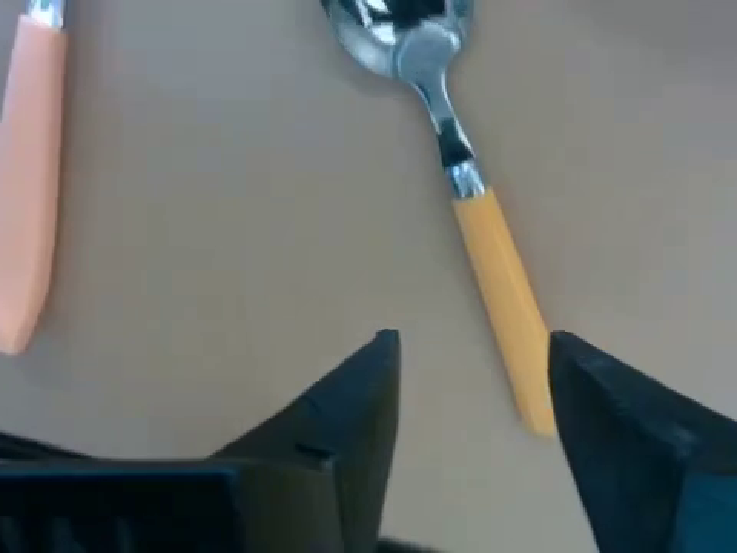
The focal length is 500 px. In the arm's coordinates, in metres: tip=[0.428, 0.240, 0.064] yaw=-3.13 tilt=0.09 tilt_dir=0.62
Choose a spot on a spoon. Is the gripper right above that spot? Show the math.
Spoon: pixel (465, 200)
Going straight down, the gripper lands at: (484, 254)
Offset right in the image ≈ -0.007 m
Offset up in the image ≈ 0.018 m
Image right, in the arm's axes = (cos(yaw), sin(yaw)) = (cos(-3.13), sin(-3.13)) = (-1.000, -0.012)
Image up, in the arm's axes = (-sin(yaw), cos(yaw)) = (0.012, -1.000)
Move = offset right × image right + offset up × image up = -0.007 × (-1.000, -0.012) + 0.018 × (0.012, -1.000) = (0.007, -0.018) m
New position = tip + move = (0.428, 0.240) + (0.007, -0.018) = (0.435, 0.222) m
Distance to move = √(0.007² + (-0.018)²) = 0.019 m
Lined up (within 0.02 m)? 0.019 < 0.02, so yes
